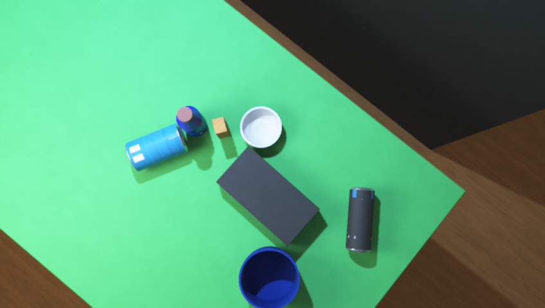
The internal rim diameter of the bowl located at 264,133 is 3.2 inches.
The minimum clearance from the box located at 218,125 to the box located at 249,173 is 1.9 inches.
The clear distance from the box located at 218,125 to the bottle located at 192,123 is 0.8 inches.
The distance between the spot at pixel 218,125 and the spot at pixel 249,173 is 4.7 inches.
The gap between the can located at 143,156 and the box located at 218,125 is 2.7 inches.
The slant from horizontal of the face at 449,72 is 90°.
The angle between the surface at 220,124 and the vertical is 89°.
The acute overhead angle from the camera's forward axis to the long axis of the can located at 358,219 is 8°.
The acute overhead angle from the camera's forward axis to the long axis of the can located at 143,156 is 71°.
